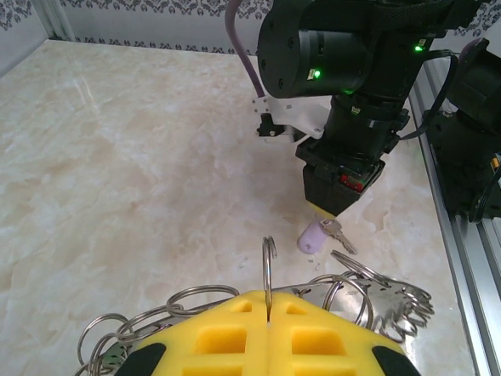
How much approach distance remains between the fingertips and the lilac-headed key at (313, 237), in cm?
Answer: 23.8
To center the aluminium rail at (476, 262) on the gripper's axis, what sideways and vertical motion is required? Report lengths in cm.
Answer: right by 22.1; down by 15.3
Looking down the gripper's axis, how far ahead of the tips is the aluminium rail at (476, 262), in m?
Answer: 0.215
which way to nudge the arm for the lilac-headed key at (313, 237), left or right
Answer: right
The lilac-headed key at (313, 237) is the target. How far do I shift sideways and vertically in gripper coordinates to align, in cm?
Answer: right by 4.9; down by 13.7
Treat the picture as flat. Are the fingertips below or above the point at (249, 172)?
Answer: below
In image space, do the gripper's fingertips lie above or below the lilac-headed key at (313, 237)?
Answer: below
